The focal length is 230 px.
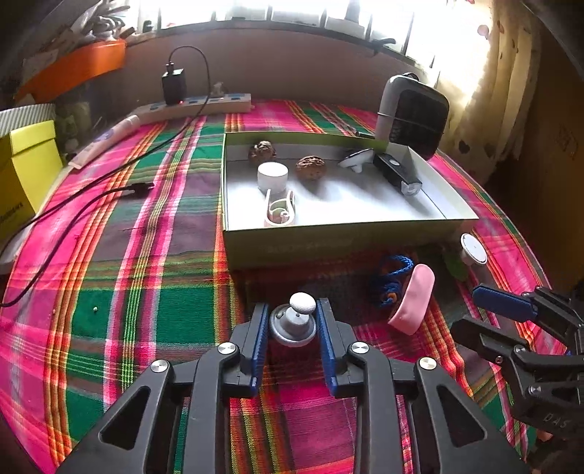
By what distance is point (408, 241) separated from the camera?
16.4cm

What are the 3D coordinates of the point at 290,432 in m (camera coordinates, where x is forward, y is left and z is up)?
(0.084, 0.001, -0.092)

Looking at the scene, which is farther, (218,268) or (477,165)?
(477,165)

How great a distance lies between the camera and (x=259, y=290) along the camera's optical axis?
13.6 centimetres

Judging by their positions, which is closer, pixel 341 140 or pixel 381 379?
pixel 381 379

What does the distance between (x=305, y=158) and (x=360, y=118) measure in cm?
34.6

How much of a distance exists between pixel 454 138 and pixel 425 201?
64.2cm

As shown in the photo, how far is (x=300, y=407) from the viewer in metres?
0.094

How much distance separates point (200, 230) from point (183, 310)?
0.213 feet

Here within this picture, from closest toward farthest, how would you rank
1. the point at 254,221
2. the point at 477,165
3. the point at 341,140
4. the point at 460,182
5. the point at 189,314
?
the point at 189,314 → the point at 254,221 → the point at 341,140 → the point at 460,182 → the point at 477,165

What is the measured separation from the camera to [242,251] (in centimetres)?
12.8

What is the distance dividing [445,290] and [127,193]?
0.313 meters

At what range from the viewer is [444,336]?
0.126m

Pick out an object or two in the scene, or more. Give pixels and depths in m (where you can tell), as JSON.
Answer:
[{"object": "blue cord", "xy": [392, 277]}, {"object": "black lamp", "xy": [397, 173], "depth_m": 0.223}, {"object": "power strip", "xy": [233, 105], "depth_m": 0.344}, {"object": "pink-white clip", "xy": [279, 212], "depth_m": 0.160}, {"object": "shallow green box", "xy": [328, 239], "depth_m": 0.137}, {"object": "white cylinder", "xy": [272, 177], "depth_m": 0.184}]

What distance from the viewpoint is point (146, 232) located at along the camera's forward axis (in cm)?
15.3

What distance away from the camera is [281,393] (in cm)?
9.8

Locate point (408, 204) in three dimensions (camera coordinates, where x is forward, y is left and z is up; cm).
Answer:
(22.1, -12.7, 4.8)

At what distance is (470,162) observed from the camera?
23.62 inches
